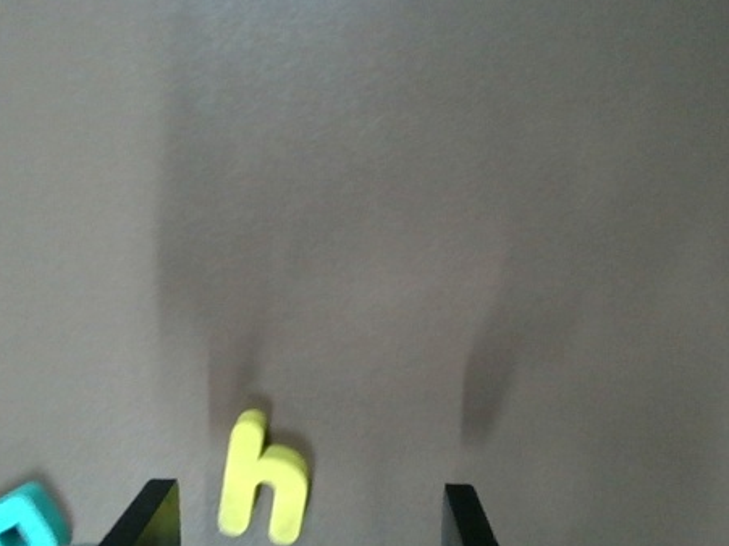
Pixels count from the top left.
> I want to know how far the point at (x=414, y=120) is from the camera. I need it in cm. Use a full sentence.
Relative to the camera, the point at (x=414, y=120) sits at a depth of 16.4 cm.
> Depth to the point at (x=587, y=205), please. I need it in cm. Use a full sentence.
From the lens, the point at (x=587, y=205) is about 16.6 cm away.
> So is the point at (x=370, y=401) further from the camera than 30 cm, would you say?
No
